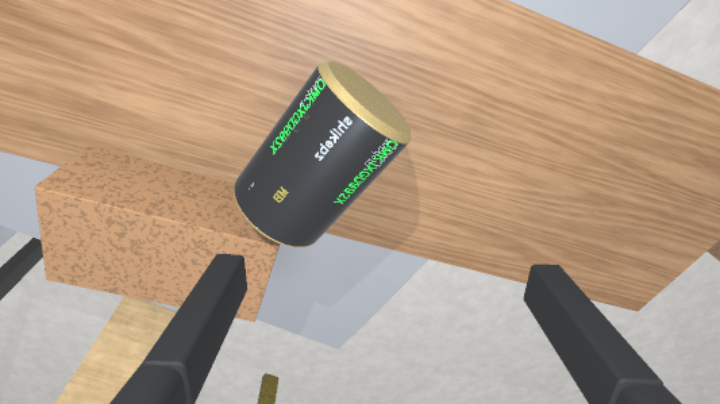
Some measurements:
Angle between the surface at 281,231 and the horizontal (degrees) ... 3
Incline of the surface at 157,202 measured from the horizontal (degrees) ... 90
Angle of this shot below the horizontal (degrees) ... 55
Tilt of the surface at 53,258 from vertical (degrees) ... 90
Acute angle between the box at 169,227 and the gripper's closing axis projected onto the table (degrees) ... 19
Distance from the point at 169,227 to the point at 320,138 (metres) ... 0.13
